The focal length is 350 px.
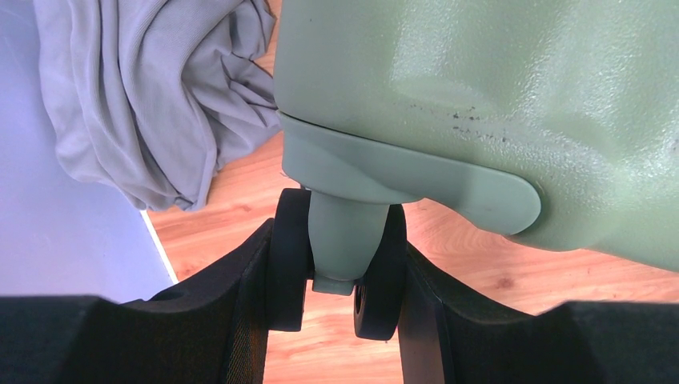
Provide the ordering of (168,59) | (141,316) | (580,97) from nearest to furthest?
(141,316), (580,97), (168,59)

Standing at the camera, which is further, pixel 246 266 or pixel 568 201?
pixel 246 266

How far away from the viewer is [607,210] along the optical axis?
0.071m

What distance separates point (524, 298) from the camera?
0.340 meters

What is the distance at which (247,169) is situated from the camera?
0.345 m

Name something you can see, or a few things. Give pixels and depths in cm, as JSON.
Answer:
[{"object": "twin caster", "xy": [291, 260], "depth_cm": 10.8}]

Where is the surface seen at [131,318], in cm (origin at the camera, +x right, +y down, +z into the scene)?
(-2.6, 1.5, 4.1)

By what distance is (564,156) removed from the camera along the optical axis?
0.225ft

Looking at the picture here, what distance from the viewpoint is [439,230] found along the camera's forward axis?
334 millimetres

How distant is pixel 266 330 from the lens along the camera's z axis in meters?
0.096

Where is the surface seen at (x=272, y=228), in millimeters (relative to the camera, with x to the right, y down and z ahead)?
(-26, 12, 122)

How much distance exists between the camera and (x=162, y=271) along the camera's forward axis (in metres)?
0.394

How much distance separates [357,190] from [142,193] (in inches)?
11.48

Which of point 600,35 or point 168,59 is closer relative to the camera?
point 600,35

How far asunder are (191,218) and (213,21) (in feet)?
0.662

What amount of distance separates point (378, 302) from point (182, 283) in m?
0.060

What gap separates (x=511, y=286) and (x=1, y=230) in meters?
0.461

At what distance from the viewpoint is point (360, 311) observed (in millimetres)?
119
